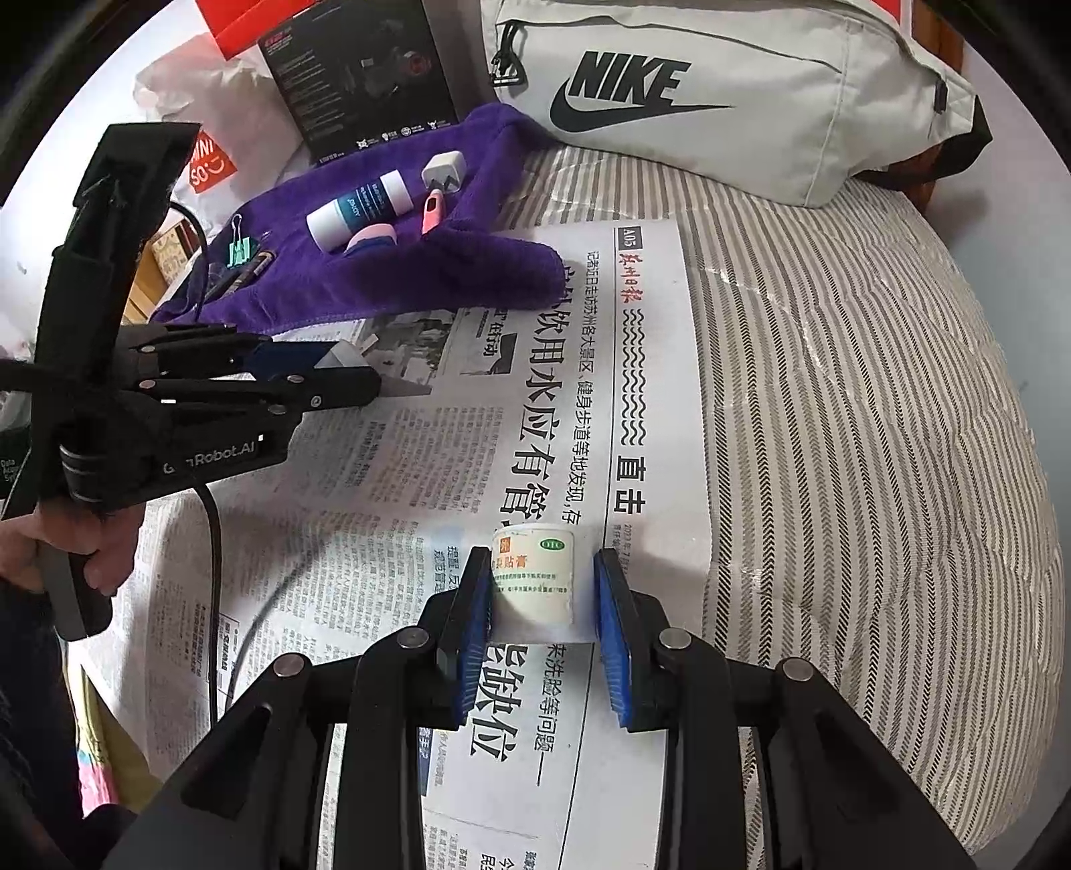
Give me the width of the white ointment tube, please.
Looks like 0.026 metres.
